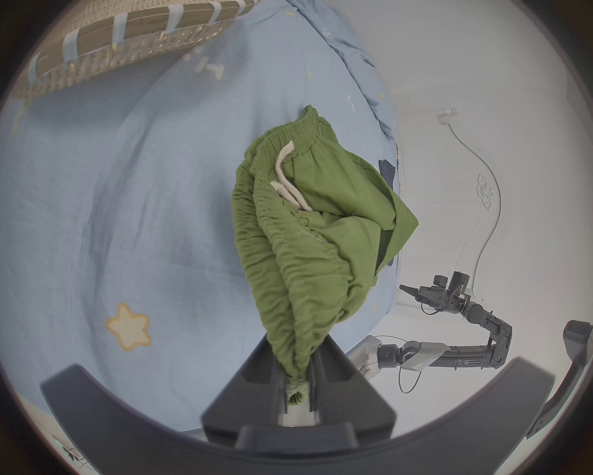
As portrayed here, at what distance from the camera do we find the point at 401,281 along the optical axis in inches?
32.14

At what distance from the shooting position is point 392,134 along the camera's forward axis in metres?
0.671

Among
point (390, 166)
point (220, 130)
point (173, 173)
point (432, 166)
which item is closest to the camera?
point (173, 173)

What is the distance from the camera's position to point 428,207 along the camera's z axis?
0.785m

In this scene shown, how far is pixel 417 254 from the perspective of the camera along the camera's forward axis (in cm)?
78.5

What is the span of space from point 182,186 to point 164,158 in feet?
0.087

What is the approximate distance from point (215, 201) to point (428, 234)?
1042 millimetres

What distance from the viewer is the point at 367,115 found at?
1.618 ft

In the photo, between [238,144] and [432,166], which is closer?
[238,144]

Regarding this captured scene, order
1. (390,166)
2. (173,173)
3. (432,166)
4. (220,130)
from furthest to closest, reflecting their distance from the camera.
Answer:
(432,166)
(390,166)
(220,130)
(173,173)

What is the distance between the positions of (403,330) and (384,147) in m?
0.916

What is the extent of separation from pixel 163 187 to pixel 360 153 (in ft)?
1.464

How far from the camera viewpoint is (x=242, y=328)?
0.144 m

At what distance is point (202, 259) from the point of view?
4.71 inches

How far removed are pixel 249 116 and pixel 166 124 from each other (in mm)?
87

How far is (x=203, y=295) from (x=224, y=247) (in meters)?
0.045

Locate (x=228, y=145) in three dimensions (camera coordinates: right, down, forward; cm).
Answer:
(-6.4, -8.7, 13.1)

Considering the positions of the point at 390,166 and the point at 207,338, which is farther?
the point at 390,166

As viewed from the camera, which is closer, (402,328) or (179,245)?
(179,245)

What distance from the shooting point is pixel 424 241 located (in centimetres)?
77.0

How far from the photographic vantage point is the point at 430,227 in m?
0.761

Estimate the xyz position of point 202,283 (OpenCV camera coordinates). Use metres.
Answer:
(-0.078, 0.038, 0.119)

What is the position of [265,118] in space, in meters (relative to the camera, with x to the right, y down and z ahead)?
(-0.037, -0.140, 0.159)
